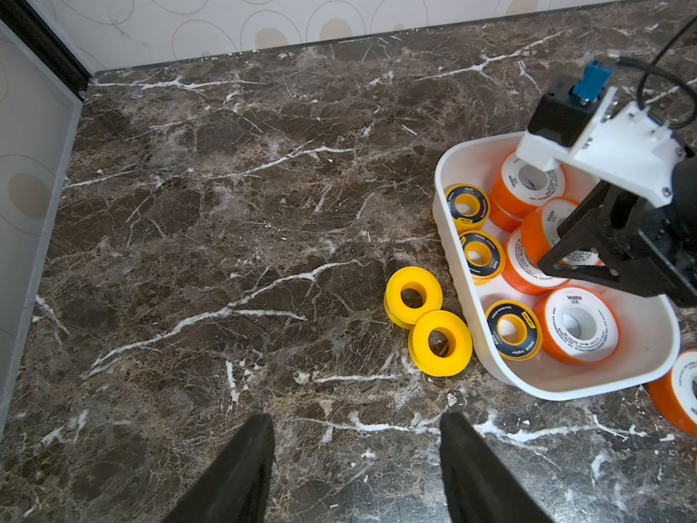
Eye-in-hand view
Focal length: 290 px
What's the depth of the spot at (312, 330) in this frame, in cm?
~31.7 cm
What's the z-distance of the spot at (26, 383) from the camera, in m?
~0.312 m
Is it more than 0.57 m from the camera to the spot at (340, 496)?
no
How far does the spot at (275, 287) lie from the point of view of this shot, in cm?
~33.6 cm
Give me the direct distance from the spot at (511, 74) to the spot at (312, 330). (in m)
~0.458 m
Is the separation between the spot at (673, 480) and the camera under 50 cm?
yes
